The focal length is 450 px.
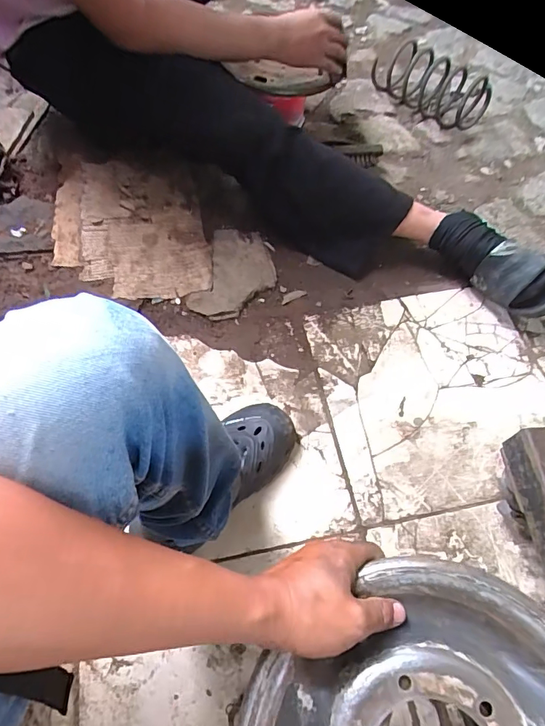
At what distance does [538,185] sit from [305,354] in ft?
2.207

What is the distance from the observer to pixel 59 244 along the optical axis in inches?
34.53

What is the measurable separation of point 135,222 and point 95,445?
756 mm

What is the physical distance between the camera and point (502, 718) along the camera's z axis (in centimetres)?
31.5

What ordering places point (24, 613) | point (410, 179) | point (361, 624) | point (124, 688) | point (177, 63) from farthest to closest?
point (410, 179) > point (177, 63) > point (124, 688) > point (361, 624) > point (24, 613)

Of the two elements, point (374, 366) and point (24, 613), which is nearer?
point (24, 613)

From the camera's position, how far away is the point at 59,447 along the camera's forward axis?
0.828ft

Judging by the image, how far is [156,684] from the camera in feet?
1.858

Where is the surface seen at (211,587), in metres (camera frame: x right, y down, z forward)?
(-0.039, 0.143, 0.287)

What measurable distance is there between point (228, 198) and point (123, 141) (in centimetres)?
23.3

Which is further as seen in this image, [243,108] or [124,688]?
[243,108]

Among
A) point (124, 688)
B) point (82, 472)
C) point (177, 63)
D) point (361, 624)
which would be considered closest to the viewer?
point (82, 472)

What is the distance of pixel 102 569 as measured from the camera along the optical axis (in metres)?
0.251

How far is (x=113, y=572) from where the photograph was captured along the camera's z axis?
25.3cm

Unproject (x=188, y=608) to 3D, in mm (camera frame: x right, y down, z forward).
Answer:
(-51, 149, 274)

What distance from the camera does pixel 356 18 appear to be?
1.220 metres

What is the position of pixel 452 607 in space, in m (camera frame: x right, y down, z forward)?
(0.142, 0.194, 0.357)

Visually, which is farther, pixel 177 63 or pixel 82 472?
pixel 177 63

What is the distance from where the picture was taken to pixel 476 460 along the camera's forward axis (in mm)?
710

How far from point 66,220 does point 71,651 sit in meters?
0.870

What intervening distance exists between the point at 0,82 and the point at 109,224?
545 mm

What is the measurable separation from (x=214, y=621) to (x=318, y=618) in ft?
0.233

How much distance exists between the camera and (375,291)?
874mm
